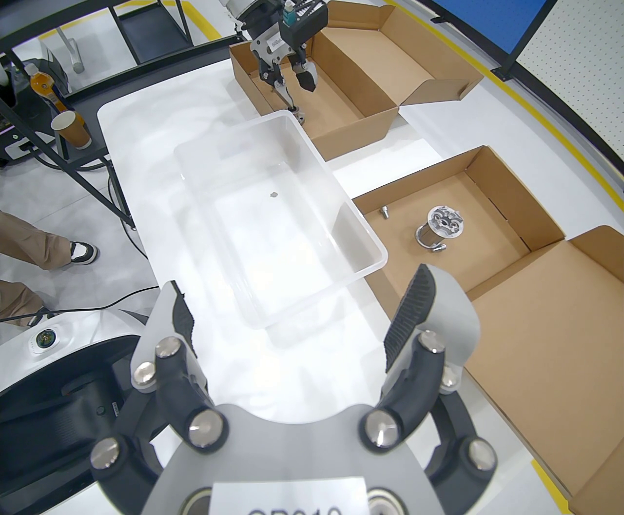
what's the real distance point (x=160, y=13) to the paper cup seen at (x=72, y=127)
1516 millimeters.

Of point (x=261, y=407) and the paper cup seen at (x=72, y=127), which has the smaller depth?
Point (x=261, y=407).

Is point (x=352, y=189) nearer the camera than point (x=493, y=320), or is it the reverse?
Point (x=493, y=320).

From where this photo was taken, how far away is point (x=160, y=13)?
1398 millimeters.

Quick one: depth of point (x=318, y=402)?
319 millimeters.

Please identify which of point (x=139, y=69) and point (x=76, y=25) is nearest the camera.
Point (x=139, y=69).

